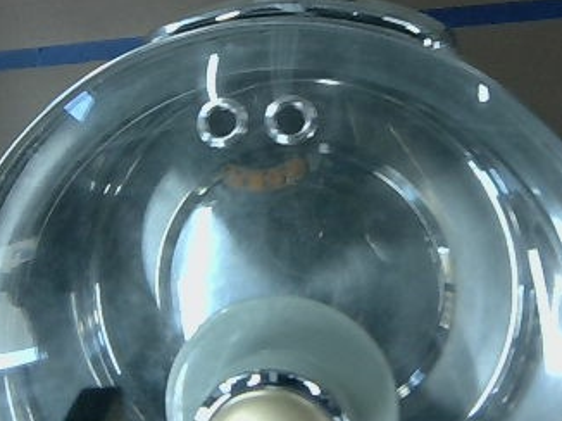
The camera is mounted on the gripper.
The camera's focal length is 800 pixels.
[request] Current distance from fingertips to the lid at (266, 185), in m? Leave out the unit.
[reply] 0.136
